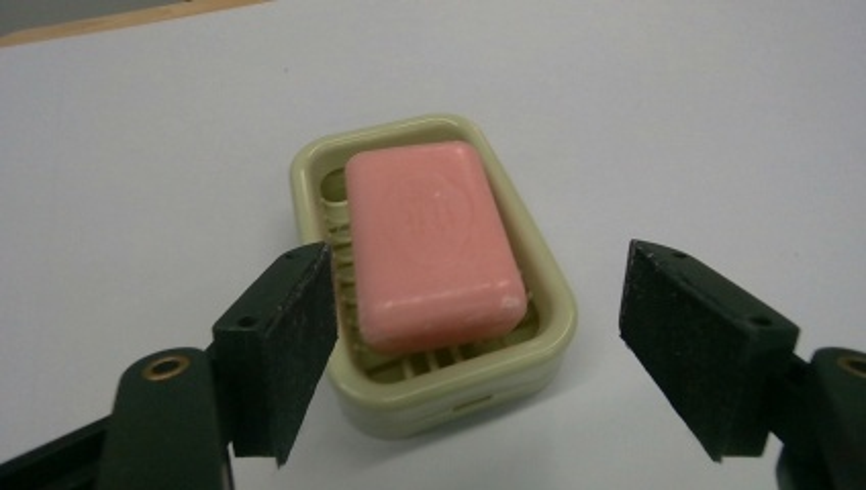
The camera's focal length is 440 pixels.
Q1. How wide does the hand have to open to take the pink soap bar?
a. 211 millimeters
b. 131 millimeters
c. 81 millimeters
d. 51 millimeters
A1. d. 51 millimeters

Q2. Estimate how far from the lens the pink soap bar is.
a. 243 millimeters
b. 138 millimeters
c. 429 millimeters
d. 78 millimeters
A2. b. 138 millimeters

